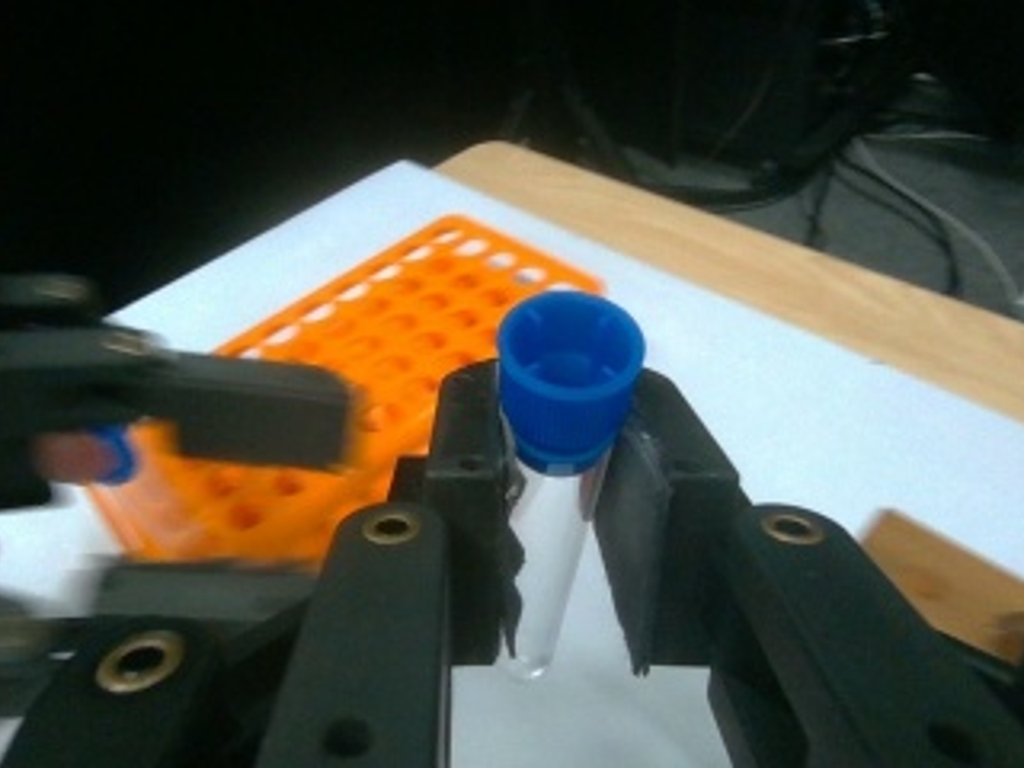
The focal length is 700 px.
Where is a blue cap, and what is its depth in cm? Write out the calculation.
Position in the image: (571, 340)
Edge pixels: (571, 292), (571, 472)
Apparent span = 472 - 292 = 180 px
True span: about 1.9 cm
Distance from the camera = focal length * true span / apparent span = 700 * 1.9 / 180 = 7.4 cm
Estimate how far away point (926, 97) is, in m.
1.792
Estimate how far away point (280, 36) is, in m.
1.099
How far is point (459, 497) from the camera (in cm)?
7.4
